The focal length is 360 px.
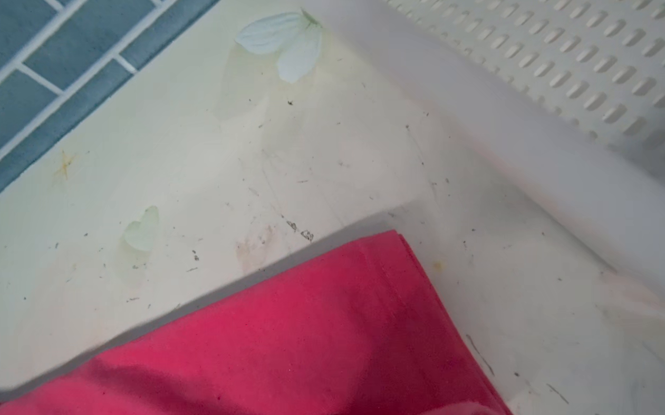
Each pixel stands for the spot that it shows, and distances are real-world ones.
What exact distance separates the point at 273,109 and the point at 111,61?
8.26 inches

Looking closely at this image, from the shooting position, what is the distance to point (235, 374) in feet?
0.57

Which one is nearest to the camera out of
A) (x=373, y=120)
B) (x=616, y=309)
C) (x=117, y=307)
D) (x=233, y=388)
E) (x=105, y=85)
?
(x=616, y=309)

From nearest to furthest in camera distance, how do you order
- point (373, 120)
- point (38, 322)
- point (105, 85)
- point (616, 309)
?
point (616, 309)
point (373, 120)
point (38, 322)
point (105, 85)

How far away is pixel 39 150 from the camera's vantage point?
1.294 ft

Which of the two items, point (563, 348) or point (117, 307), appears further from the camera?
point (117, 307)

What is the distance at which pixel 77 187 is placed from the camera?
1.043 feet

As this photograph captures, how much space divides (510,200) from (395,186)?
5.7 cm

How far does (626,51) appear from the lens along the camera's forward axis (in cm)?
17.0

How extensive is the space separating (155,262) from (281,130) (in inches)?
4.75

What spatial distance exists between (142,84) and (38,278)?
0.573 ft

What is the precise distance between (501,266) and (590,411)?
0.204 feet

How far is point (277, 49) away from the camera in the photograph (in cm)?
27.8

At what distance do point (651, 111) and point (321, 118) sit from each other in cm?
16.6

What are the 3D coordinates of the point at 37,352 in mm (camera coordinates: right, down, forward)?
(-219, 102, 261)

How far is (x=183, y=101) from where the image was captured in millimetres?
302

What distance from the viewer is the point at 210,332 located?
18.6cm

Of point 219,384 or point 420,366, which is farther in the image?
point 219,384

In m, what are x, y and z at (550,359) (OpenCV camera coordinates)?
(0.089, 0.058, 0.135)

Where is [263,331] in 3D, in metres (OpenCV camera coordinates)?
(-0.034, 0.060, 0.175)

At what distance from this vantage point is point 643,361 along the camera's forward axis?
12.3 cm

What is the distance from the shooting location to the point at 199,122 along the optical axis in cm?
28.4

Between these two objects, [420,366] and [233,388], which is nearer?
[420,366]
